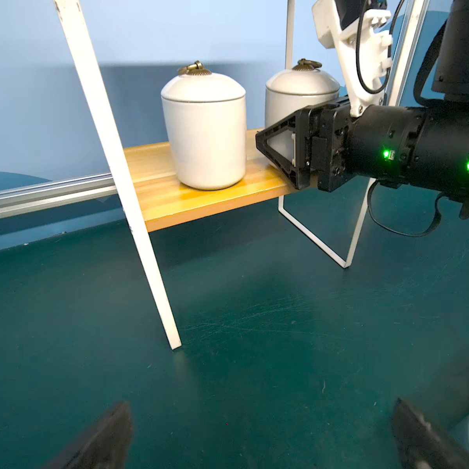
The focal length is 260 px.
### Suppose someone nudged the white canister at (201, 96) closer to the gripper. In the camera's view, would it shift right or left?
right

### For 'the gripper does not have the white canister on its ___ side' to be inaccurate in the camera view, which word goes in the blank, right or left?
left

